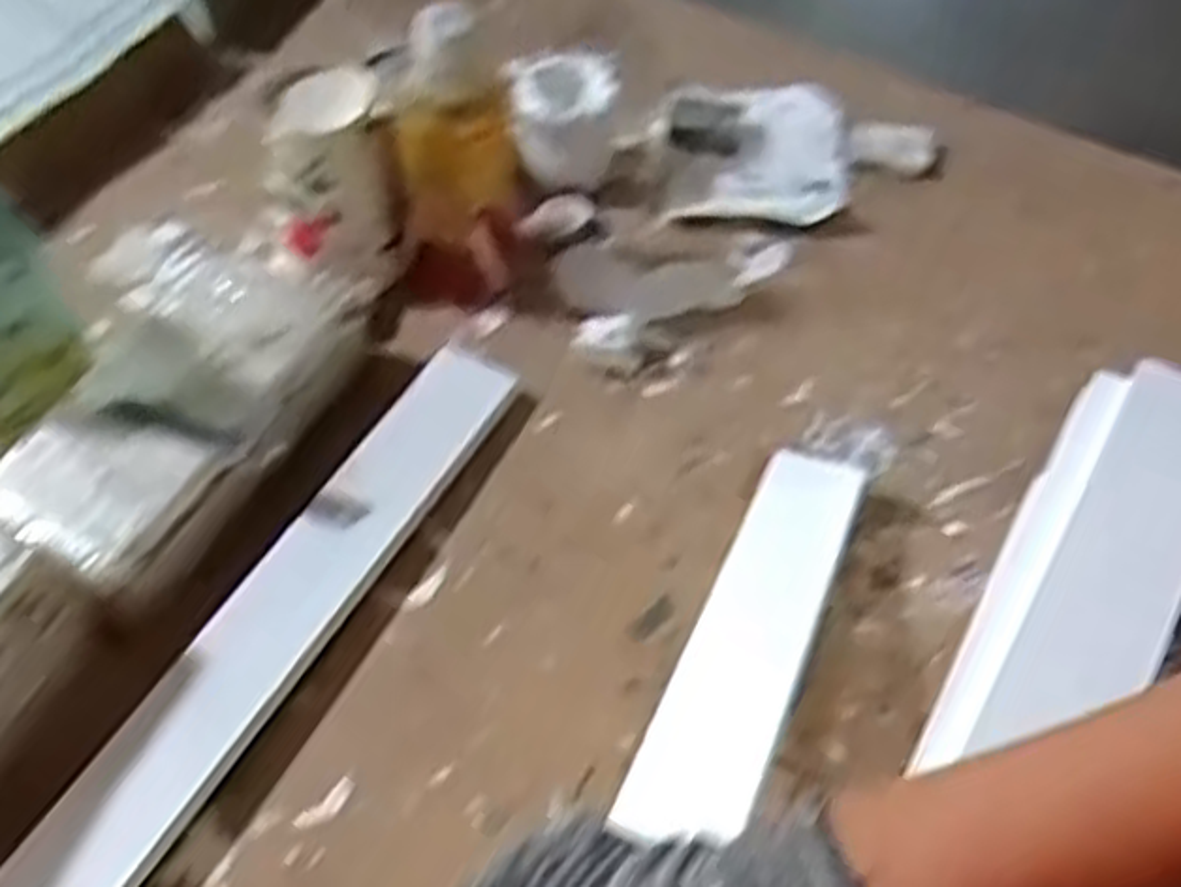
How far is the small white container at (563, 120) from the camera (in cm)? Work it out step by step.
Opposite edges: (562, 51), (562, 189)
Actual size: about 9.0 cm
Size in the image = 189 - 51 = 138 px
Focal length: about 1210 px
Depth = focal length * actual size / size in the image = 1210 * 9.0 / 138 = 78.9 cm
